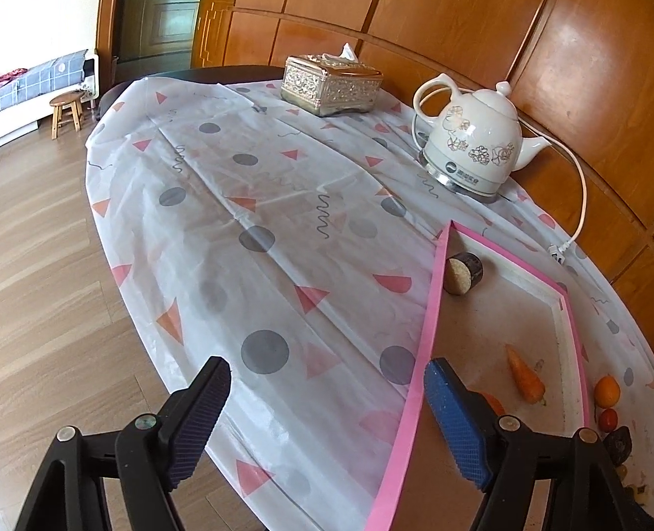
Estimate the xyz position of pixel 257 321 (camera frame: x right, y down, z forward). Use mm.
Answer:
(-47, 38, 200)

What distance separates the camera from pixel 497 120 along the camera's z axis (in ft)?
1.17

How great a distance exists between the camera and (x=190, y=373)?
0.18 meters

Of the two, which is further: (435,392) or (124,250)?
(124,250)

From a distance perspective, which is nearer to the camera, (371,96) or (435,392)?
(435,392)

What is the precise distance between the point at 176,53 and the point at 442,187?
12.982 feet

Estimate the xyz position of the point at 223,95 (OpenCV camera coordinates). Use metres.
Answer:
(-0.193, -0.321, 0.479)

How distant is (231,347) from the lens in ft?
0.61

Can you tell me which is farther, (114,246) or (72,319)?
(72,319)

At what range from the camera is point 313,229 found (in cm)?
27.8

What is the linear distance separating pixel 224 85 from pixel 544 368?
70.7 cm

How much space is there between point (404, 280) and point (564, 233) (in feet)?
1.33

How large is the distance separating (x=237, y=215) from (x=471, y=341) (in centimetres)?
23.5

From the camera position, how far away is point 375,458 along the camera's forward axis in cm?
15.6

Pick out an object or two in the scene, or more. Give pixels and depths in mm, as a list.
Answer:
- patterned cloth (250, 191): 294 mm
- carrot (524, 381): 202 mm
- white kettle (474, 147): 382 mm
- silver tissue box (331, 83): 458 mm
- pink-rimmed tray (432, 319): 209 mm

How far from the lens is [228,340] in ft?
0.62

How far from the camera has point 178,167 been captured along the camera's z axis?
29.4 cm

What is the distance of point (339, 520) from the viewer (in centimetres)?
13.3
